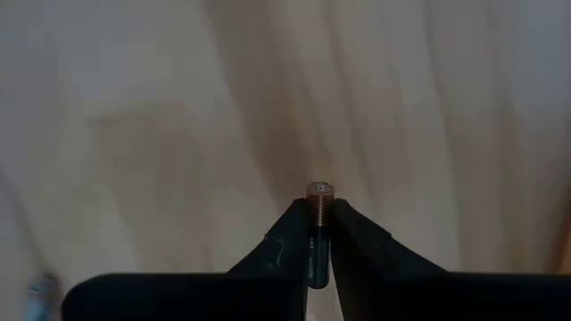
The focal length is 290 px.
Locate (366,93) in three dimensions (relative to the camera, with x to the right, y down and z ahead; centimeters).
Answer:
(3.4, -3.0, 12.4)

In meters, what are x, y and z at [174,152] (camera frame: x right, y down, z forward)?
(-0.051, -0.004, 0.132)

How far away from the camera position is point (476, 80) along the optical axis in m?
0.12

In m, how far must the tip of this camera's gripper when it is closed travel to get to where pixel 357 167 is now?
0.03

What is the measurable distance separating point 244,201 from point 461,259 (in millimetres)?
108

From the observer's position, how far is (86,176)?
0.444 ft

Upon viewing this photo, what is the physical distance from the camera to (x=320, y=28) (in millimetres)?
119

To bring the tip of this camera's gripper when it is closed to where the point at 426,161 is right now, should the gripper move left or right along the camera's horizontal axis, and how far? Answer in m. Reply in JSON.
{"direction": "right", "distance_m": 0.052}

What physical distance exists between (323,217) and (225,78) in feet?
0.23

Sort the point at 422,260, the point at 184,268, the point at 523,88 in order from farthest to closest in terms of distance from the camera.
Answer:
the point at 184,268 > the point at 523,88 > the point at 422,260

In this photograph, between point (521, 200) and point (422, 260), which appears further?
point (521, 200)

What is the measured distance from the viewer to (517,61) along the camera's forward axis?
0.12 metres

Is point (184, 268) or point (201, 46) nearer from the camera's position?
point (201, 46)

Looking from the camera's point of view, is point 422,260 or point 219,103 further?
point 219,103

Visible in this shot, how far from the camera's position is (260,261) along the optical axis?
0.203 ft

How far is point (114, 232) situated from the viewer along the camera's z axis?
0.14 meters

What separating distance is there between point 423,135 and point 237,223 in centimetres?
9.3

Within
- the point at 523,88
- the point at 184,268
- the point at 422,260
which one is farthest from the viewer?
the point at 184,268

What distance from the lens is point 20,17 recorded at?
0.12 metres

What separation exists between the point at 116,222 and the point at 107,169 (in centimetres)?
2.6

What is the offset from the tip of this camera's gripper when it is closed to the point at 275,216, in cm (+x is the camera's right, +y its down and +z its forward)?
(-1.6, 0.7, 2.8)

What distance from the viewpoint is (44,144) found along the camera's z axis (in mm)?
133

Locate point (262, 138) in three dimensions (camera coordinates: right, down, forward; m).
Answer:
(-0.011, -0.011, 0.129)

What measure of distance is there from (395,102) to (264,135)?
0.06 meters

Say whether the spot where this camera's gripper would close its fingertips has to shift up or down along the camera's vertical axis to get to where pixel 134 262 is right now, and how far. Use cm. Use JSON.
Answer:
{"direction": "down", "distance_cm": 3.2}

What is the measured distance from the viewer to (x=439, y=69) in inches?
4.75

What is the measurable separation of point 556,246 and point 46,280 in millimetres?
252
